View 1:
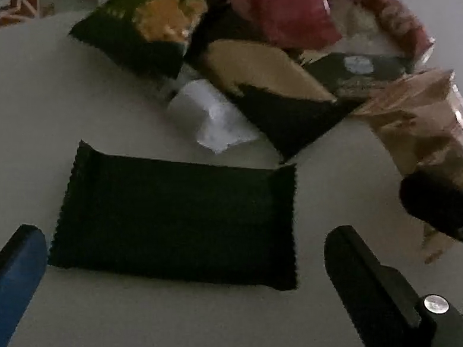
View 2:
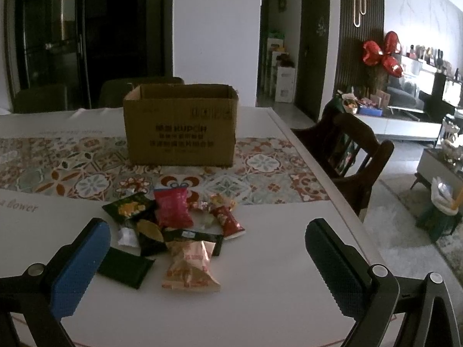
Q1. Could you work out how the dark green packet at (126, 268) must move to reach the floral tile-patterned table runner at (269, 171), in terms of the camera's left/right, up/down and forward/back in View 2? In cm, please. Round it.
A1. Right 24 cm / up 11 cm / forward 23 cm.

